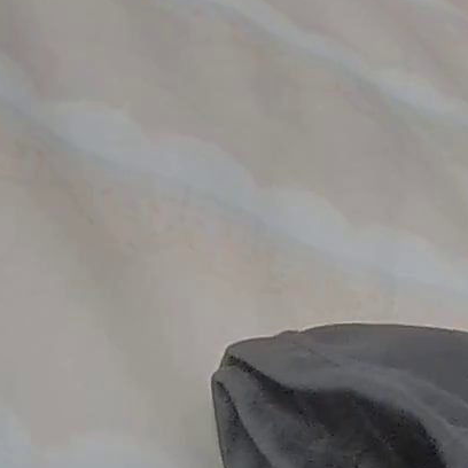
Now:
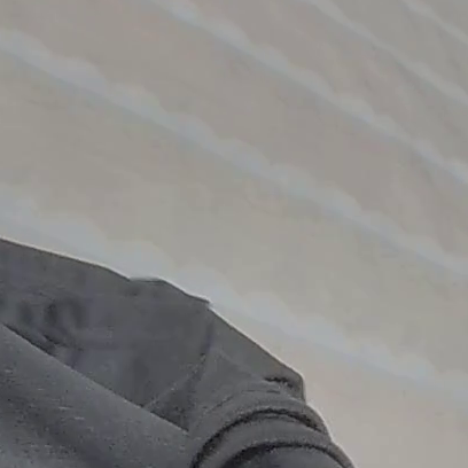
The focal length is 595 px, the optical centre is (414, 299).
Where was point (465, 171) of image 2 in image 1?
out of view
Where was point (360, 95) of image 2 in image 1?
out of view
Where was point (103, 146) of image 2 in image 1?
out of view
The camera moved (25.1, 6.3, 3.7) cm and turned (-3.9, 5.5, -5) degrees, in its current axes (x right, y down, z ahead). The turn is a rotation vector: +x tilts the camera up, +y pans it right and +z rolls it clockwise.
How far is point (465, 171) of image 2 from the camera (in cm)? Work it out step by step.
In image 1: out of view, so can't triangulate
Estimated depth ≈ 40.1 cm
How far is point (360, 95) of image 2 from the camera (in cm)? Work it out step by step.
In image 1: out of view, so can't triangulate
Estimated depth ≈ 36.1 cm
